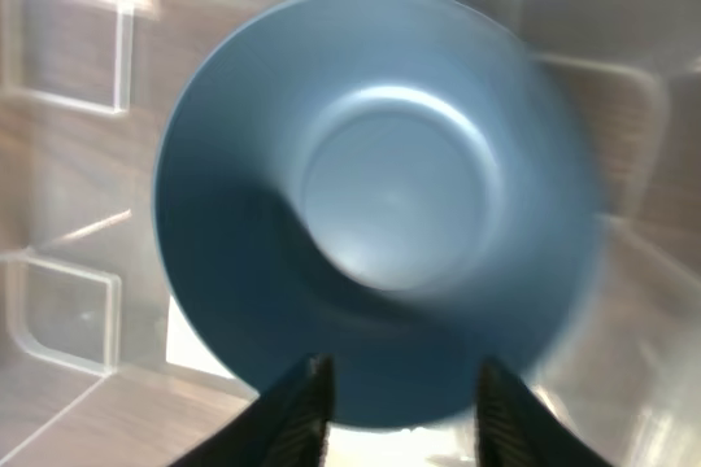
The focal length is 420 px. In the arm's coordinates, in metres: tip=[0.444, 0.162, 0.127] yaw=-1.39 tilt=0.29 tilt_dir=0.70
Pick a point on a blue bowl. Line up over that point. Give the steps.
Blue bowl: at (378, 200)
Where the gripper would land: (436, 256)
Error right in the picture ≈ -0.030 m
Error up in the picture ≈ 0.029 m
Picture right, in the arm's axes = (cos(yaw), sin(yaw)) = (cos(-1.39), sin(-1.39)) = (0.180, -0.984)
Picture up, in the arm's axes = (-sin(yaw), cos(yaw)) = (0.984, 0.180)
Move = error right × picture right + error up × picture up = -0.030 × (0.180, -0.984) + 0.029 × (0.984, 0.180) = (0.023, 0.035) m
New position = tip + move = (0.444, 0.162) + (0.023, 0.035) = (0.467, 0.197) m
Length of the move = √(0.023² + 0.035²) = 0.042 m
Lined up before the move (within 0.02 m)? 0.042 ≥ 0.02, so no
